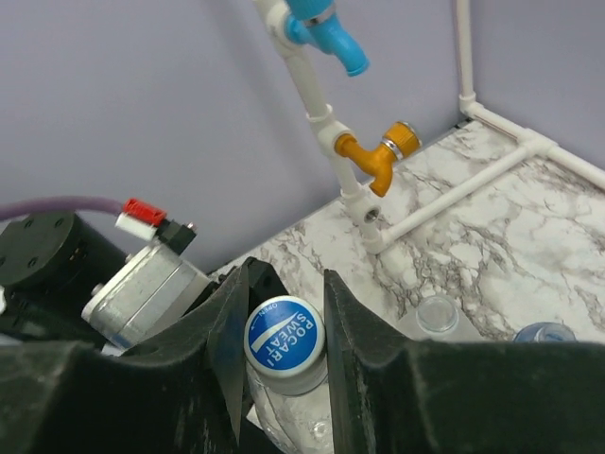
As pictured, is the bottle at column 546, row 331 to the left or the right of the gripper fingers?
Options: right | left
right
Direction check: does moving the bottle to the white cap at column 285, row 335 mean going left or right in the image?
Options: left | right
left
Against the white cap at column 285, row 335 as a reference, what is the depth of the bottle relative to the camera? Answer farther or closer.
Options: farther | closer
farther
